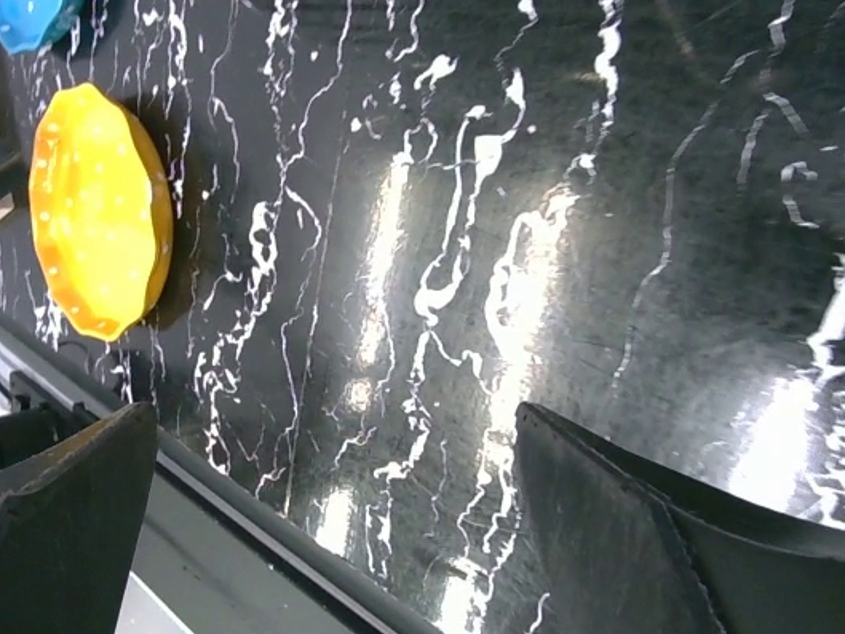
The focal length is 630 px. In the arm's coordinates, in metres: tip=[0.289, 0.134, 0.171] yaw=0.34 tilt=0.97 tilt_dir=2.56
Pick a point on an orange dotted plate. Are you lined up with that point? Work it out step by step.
Orange dotted plate: at (98, 182)
Going straight down, the gripper lands at: (583, 334)
Error right in the picture: about -0.383 m
Error up in the picture: about 0.087 m
Picture right, in the arm's axes = (cos(yaw), sin(yaw)) = (cos(0.34), sin(0.34)) = (0.943, 0.333)
Picture up, in the arm's axes = (-sin(yaw), cos(yaw)) = (-0.333, 0.943)
Move = error right * picture right + error up * picture up = -0.383 * (0.943, 0.333) + 0.087 * (-0.333, 0.943) = (-0.390, -0.045) m
Goal = tip + move = (0.289, 0.134) + (-0.390, -0.045) = (-0.101, 0.089) m
Distance to move = sqrt((-0.390)^2 + (-0.045)^2) = 0.393 m
Lined up (within 0.02 m)? 0.393 >= 0.02, so no
